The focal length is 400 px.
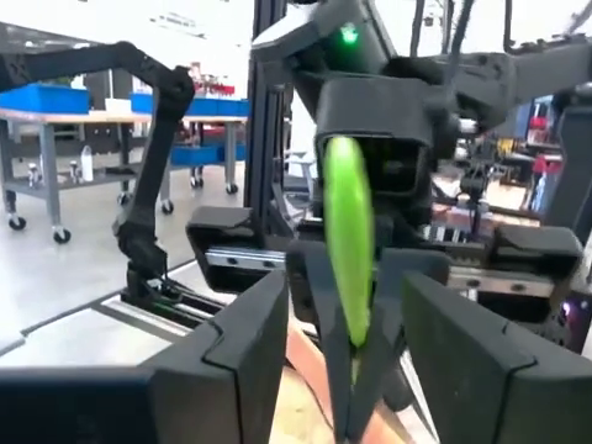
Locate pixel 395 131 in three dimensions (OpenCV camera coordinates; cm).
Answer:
(4.2, -3.9, 16.8)

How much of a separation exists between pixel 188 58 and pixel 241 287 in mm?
5769

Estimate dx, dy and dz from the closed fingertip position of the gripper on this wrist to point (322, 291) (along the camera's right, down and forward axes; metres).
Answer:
(-0.003, 0.013, 0.069)

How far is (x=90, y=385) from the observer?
0.114 ft

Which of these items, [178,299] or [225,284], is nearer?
[225,284]

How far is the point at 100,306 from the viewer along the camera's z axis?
2.330 m

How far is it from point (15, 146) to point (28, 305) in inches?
68.77

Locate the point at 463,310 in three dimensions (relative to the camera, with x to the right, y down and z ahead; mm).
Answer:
(33, 18, 78)

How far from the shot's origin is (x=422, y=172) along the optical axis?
0.604 ft

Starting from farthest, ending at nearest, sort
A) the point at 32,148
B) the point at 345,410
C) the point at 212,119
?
the point at 212,119, the point at 32,148, the point at 345,410

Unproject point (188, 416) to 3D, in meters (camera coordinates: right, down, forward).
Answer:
(-0.011, 0.021, 0.043)

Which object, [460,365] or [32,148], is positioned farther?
[32,148]

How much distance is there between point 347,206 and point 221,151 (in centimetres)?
499.4

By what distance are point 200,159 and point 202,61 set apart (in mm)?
1595

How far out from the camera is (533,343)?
6.5 centimetres

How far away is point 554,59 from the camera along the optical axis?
0.954 ft

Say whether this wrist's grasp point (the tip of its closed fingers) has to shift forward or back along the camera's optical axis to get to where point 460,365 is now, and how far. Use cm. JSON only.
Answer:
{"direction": "back", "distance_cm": 3.6}

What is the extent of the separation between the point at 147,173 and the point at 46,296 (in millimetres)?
2111

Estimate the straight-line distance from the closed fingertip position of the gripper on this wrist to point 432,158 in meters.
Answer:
0.100

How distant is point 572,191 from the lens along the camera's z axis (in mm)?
414

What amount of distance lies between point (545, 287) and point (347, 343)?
100mm

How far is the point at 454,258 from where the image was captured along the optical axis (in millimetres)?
182

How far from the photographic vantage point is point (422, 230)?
0.198 metres

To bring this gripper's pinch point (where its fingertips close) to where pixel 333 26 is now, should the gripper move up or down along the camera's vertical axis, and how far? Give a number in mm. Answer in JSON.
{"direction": "up", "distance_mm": 118}

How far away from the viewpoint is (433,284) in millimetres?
93

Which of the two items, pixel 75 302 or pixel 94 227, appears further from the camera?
pixel 94 227

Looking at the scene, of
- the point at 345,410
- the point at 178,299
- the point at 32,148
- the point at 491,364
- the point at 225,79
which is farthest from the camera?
the point at 225,79
